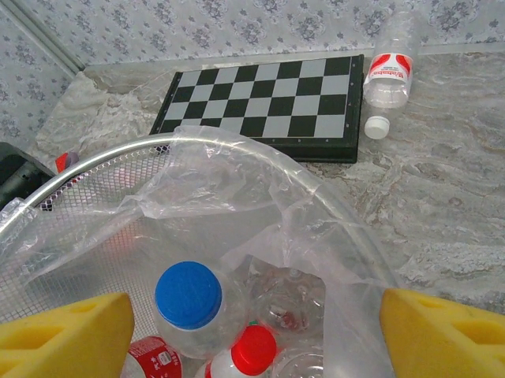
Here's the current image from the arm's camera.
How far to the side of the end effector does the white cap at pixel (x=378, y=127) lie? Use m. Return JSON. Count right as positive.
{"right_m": 0.169}
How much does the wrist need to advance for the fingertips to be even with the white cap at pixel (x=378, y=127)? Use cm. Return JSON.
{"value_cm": 34.3}
